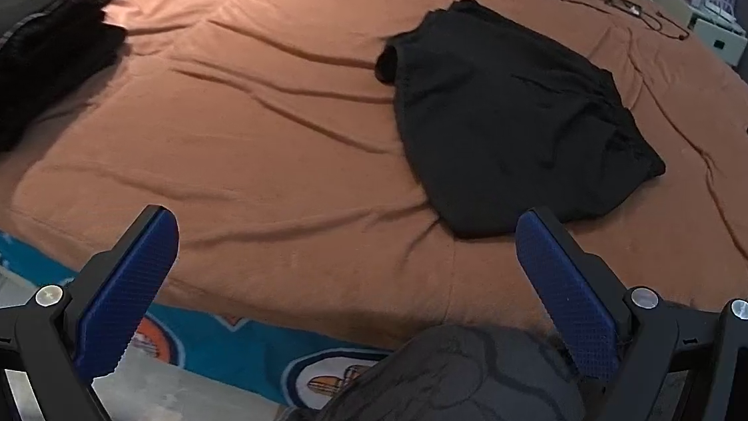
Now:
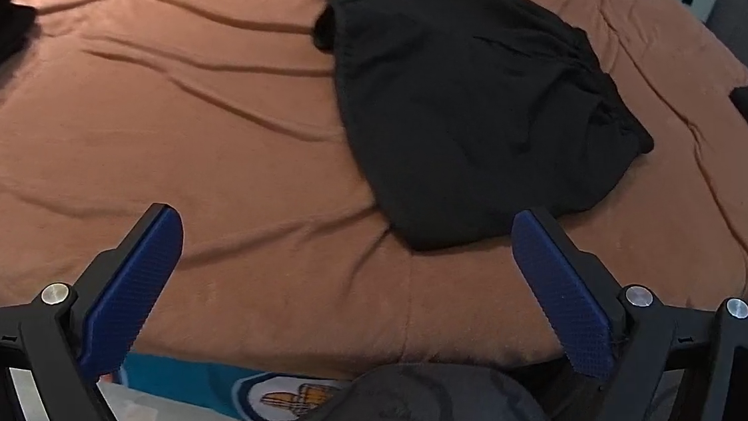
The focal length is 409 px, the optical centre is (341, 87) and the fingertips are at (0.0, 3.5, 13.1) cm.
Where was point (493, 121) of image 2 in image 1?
[524, 143]
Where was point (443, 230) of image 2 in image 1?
[481, 223]
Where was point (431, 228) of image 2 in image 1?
[471, 221]
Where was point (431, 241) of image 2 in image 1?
[471, 231]
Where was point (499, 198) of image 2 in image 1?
[528, 202]
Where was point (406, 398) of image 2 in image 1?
[458, 338]
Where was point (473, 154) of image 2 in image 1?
[507, 168]
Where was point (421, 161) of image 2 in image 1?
[465, 171]
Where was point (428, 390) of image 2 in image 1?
[474, 334]
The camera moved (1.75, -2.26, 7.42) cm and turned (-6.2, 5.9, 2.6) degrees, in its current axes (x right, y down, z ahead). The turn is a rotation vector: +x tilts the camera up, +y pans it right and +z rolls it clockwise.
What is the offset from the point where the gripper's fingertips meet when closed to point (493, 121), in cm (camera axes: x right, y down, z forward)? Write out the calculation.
Same point in image 1: (524, 143)
Lens distortion: too large to triangulate
Estimated depth ≈ 33.2 cm
Right of the camera ≈ 13.0 cm
Down from the camera ≈ 2.9 cm
From the fingertips = (right, down, depth) − fingertips = (13.0, 2.9, 33.2) − (0.0, 3.5, 13.1) = (13.0, -0.6, 20.1) cm
Would closing now pinch that exact spot? no
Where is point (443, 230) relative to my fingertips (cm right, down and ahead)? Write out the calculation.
Same point in image 1: (481, 223)
Lens distortion: significant, but it mostly cancels in the depth
Without the rotation = (481, 223) rotated by (6.2, -5.9, -2.6) degrees = (437, 167)
Disparity in y = 167 − 230 = -63 px
Pixels from centre = 167 − 87 = 80 px
Depth = (focal length × move down − pixels from centre × move ahead) / disparity = (409 × (-2.26) − 80 × 7.42) / (-63) = (-924.34 − 593.6) / (-63) = -1517.94 / (-63) = 24.1 cm
Right of the camera ≈ 6.5 cm
Down from the camera ≈ 9.1 cm
From the fingertips = (right, down, depth) − fingertips = (6.5, 9.1, 24.1) − (0.0, 3.5, 13.1) = (6.5, 5.6, 11.0) cm
Would closing now pinch that exact spot? no
